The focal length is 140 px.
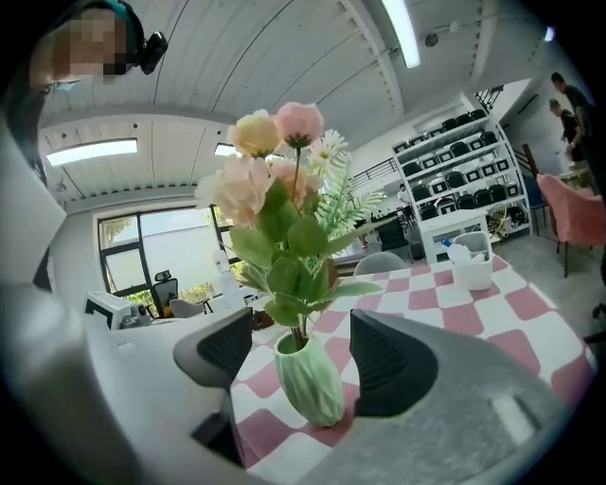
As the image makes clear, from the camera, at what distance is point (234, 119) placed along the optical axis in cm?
150.3

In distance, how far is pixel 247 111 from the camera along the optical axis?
1.499 metres

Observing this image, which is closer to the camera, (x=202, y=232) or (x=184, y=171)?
(x=184, y=171)

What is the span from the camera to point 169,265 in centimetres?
240.8

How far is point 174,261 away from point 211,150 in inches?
94.61

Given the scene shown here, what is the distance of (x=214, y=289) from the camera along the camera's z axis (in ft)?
9.728

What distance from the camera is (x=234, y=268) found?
11.137 feet

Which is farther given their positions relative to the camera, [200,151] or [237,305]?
[237,305]

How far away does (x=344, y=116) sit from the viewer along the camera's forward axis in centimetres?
206.5

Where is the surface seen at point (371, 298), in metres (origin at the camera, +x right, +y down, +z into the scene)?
(0.193, 0.161, 0.345)

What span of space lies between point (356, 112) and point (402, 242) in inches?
98.87

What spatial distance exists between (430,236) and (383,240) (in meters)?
1.665

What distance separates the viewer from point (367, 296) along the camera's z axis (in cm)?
36.1

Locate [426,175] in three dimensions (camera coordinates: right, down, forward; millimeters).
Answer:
(2089, -1046, 1787)

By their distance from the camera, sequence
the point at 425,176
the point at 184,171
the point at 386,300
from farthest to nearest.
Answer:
the point at 184,171, the point at 425,176, the point at 386,300

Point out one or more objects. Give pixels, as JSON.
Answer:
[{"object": "ribbed pale green vase", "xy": [308, 380]}]

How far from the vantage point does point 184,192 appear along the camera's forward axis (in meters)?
2.470

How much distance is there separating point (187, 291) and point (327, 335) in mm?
3545
